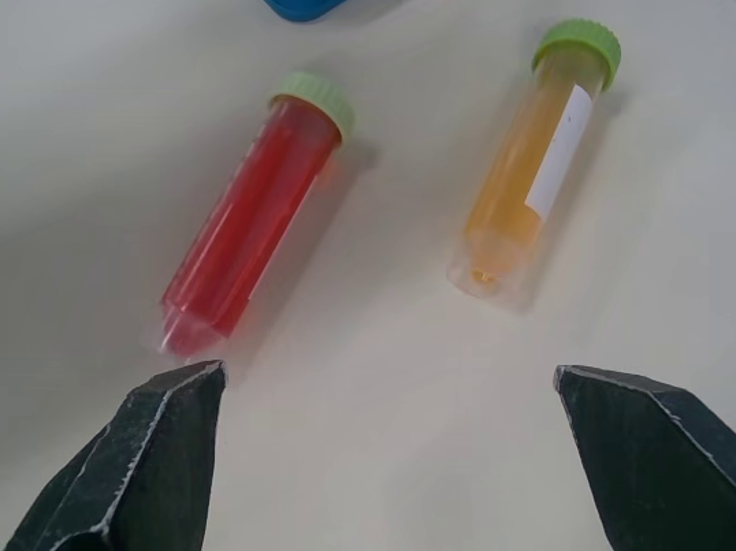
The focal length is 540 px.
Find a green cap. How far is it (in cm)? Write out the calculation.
Location: (308, 88)
Endpoints: (282, 81), (353, 122)
Span in the image = √((353 - 282)² + (122 - 81)²) = 82 px
True span ≈ 3.2 cm
Distance from the camera = focal length · true span / span in the image = 540 · 3.2 / 82 = 21.1 cm
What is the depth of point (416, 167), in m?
0.230
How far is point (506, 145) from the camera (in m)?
0.227
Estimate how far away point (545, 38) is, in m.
0.227
